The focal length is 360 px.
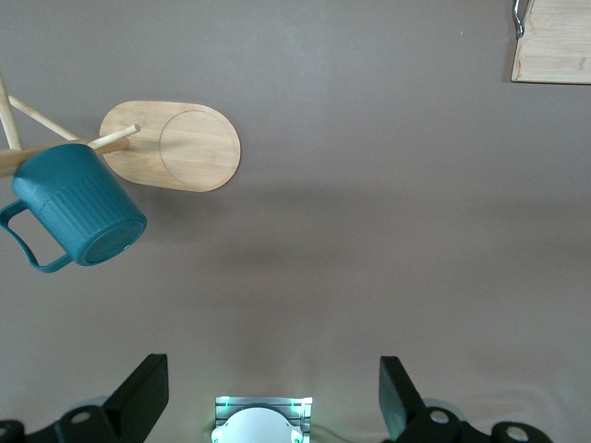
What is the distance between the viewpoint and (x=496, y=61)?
0.542 metres

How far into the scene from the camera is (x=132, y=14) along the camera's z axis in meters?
0.513

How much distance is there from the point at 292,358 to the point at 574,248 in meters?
0.559

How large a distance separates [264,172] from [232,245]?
5.53 inches

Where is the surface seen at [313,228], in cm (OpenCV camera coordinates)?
(2.6, 0.5, 61.8)

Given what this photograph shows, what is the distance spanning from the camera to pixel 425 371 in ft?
2.348

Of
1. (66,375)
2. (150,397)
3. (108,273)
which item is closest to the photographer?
(150,397)

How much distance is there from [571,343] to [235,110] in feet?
2.546

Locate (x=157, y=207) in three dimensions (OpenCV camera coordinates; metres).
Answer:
(-0.237, -0.031, 0.600)

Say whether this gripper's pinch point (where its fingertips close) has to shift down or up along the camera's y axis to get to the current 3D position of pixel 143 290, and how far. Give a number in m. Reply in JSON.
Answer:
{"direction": "down", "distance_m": 0.055}

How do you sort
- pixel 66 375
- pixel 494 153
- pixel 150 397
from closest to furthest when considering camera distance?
1. pixel 150 397
2. pixel 494 153
3. pixel 66 375

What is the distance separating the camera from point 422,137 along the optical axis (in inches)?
22.63

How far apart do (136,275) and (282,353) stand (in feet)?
1.012

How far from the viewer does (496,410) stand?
752mm

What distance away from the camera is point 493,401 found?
2.445 ft

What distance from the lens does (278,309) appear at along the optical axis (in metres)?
0.665

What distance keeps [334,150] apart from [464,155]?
0.701 ft

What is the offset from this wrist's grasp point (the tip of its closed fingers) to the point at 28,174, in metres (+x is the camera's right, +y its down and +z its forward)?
(-0.232, -0.108, 0.154)

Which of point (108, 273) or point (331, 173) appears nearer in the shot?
point (331, 173)

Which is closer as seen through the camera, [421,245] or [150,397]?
[150,397]

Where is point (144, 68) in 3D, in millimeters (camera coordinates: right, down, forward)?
(-232, -236, 535)

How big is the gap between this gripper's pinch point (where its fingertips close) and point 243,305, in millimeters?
512

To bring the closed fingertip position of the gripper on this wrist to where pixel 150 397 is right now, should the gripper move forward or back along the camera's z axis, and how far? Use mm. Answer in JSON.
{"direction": "back", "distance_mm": 33}

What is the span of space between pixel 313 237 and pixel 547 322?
49.0 cm

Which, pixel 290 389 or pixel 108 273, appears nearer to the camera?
pixel 108 273

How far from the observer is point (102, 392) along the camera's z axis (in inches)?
28.07

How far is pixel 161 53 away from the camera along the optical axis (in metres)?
0.529
